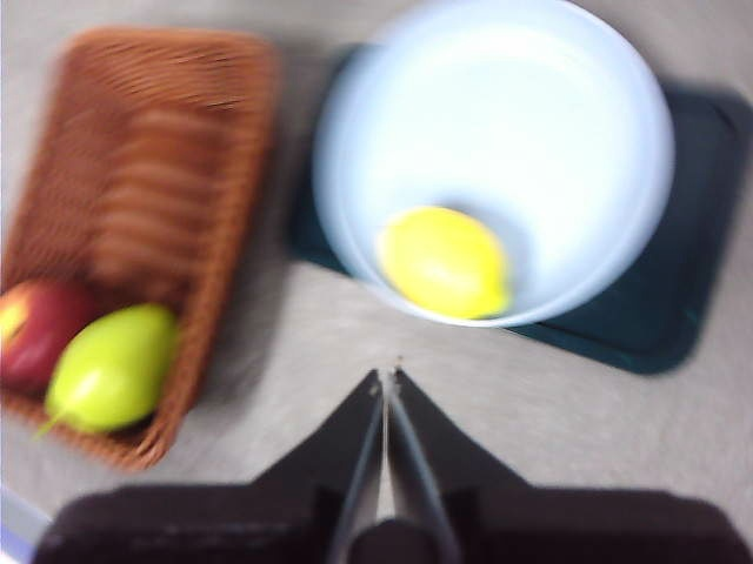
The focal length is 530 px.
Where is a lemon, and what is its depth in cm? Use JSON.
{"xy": [440, 255], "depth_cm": 27.4}
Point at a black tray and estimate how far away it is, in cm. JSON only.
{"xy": [639, 328], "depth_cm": 28.6}
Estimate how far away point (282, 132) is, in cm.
38.9
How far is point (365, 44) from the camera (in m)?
0.37
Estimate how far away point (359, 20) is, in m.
0.38
